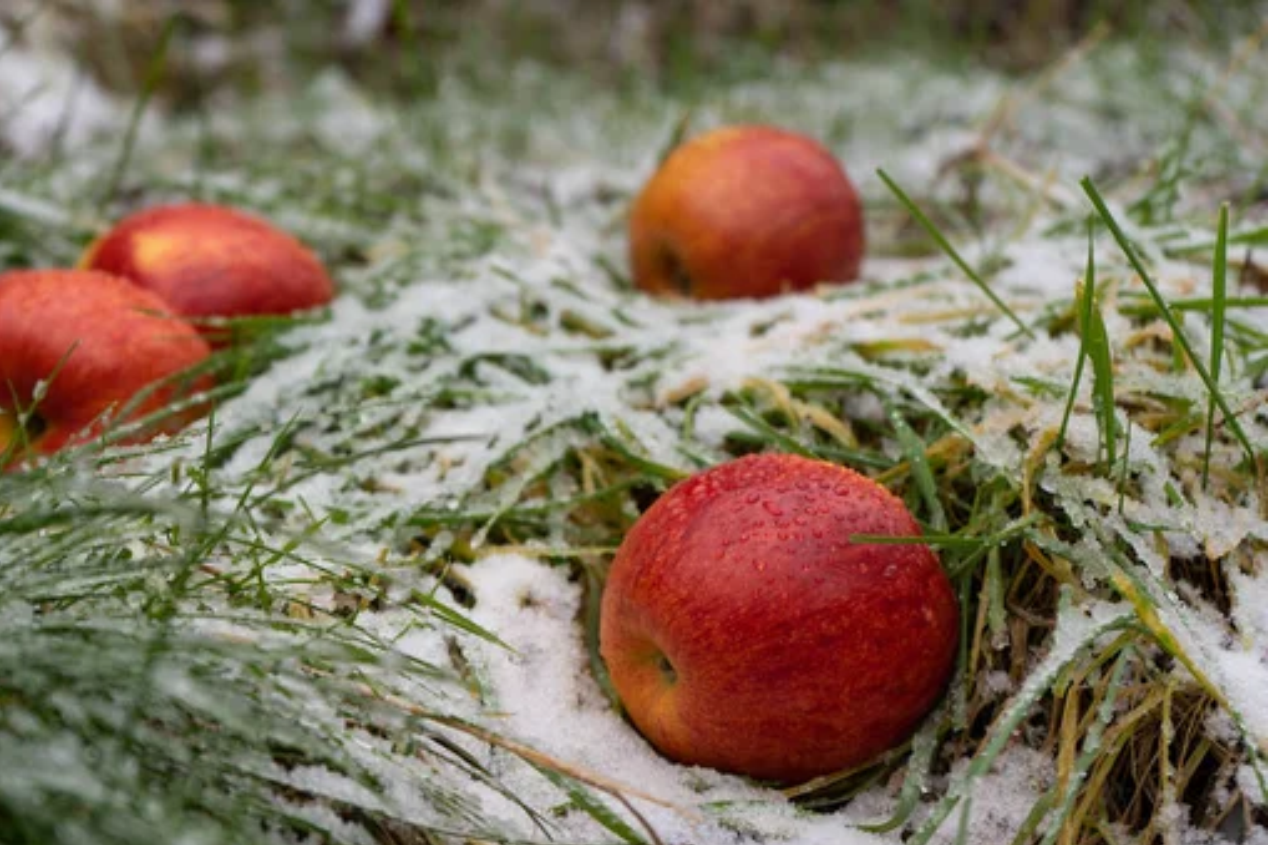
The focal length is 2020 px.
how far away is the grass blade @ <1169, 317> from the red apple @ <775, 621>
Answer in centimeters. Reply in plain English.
Taking depth into account, the red apple @ <775, 621> and the grass blade @ <1169, 317> are 10.8 centimeters apart.
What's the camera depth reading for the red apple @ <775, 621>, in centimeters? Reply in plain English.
In this image, the depth of the red apple @ <775, 621> is roughly 42.6 centimeters.
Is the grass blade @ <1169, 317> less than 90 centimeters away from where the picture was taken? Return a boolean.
true
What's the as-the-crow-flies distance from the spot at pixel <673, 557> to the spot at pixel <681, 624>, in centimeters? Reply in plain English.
Taking depth into account, the spot at pixel <673, 557> and the spot at pixel <681, 624> are 1.6 centimeters apart.
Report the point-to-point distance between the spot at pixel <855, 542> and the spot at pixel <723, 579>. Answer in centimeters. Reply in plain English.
The direct distance between the spot at pixel <855, 542> and the spot at pixel <723, 579> works out to 2.9 centimeters.
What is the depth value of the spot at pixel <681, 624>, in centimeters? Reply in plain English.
The spot at pixel <681, 624> is at a depth of 43.3 centimeters.
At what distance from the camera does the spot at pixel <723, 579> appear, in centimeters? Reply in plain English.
From the lens, the spot at pixel <723, 579> is about 43.1 centimeters away.
